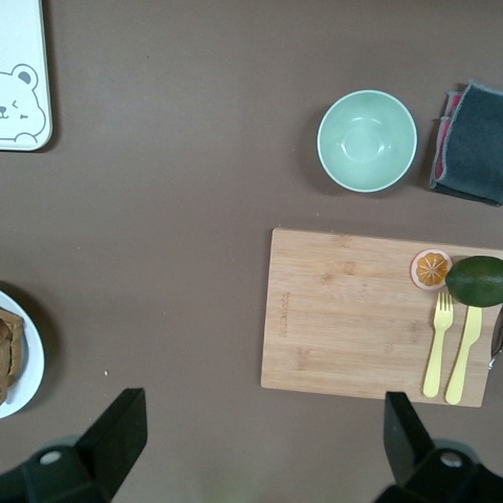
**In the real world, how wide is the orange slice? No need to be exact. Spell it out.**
Fifty-one millimetres.

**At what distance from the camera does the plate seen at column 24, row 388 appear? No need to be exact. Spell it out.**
Five hundred ninety-six millimetres.

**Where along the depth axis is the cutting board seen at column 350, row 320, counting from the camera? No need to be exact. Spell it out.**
Five hundred seventy-one millimetres.

